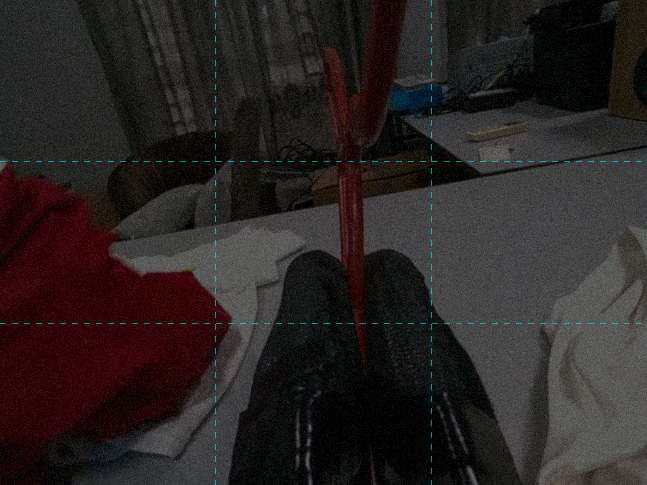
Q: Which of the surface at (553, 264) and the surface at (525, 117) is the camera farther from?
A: the surface at (525, 117)
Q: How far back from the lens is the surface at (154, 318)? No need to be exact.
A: 0.26 m
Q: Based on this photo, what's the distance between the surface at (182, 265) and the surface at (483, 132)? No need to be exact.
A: 0.66 m
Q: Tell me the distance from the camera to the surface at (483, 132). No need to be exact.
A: 0.84 m
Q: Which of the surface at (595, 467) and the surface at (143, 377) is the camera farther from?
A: the surface at (143, 377)
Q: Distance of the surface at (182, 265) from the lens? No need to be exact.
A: 0.50 m
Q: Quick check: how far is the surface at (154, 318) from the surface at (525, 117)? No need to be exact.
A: 0.97 m
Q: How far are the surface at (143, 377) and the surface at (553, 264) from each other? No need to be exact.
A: 0.35 m
